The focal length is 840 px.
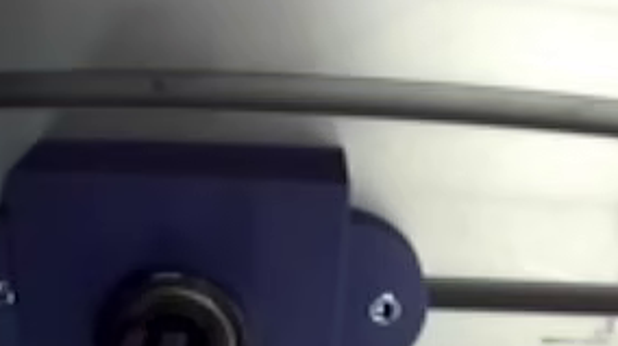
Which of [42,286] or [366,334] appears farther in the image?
[366,334]

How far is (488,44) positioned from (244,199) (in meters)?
0.067

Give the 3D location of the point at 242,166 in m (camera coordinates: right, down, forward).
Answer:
(-0.014, -0.001, 0.183)

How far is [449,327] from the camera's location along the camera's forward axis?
21.5 cm

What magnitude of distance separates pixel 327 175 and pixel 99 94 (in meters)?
0.062

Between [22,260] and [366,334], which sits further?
[366,334]

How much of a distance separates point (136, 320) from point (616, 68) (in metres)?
0.126

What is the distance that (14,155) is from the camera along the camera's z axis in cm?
19.8

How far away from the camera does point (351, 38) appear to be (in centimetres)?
19.0

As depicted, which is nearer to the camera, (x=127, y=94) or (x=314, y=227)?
(x=314, y=227)

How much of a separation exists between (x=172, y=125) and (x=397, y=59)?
55mm

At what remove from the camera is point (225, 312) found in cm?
17.7

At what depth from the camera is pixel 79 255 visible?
179mm

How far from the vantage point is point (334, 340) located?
185 mm

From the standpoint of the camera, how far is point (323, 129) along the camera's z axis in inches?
7.79

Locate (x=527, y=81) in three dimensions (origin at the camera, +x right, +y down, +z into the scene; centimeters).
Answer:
(5.2, -2.2, 19.3)

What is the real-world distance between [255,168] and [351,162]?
1.13 inches

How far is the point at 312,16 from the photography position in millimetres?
189

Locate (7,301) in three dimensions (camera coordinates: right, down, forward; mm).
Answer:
(-76, 31, 200)

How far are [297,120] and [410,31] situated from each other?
34mm

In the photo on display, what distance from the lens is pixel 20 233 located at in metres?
0.177
